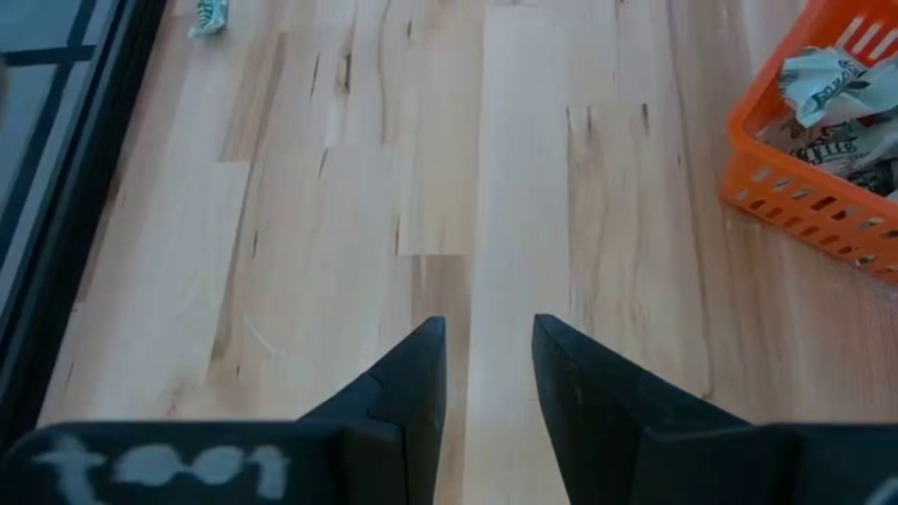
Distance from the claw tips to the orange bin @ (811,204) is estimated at 13.2cm.
